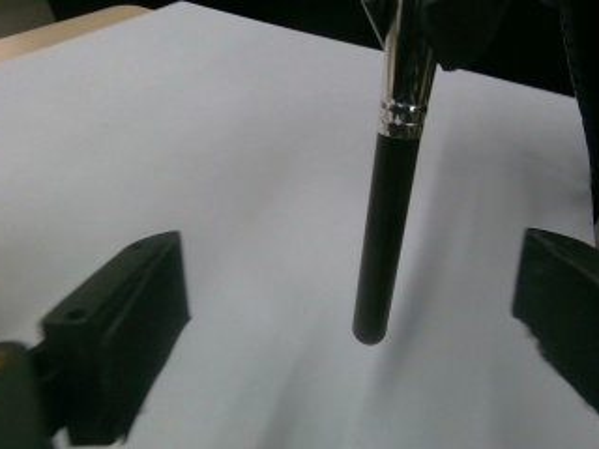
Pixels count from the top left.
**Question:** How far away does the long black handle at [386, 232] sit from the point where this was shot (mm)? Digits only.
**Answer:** 115

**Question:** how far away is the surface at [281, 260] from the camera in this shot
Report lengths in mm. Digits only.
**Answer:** 222

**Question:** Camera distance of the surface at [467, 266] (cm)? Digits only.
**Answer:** 22.8

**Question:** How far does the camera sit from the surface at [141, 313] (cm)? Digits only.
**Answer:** 7.2

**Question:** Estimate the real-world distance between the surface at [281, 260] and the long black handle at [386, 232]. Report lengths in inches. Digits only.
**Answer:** 4.5

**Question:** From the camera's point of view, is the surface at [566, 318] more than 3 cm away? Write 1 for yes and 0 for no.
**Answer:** 1

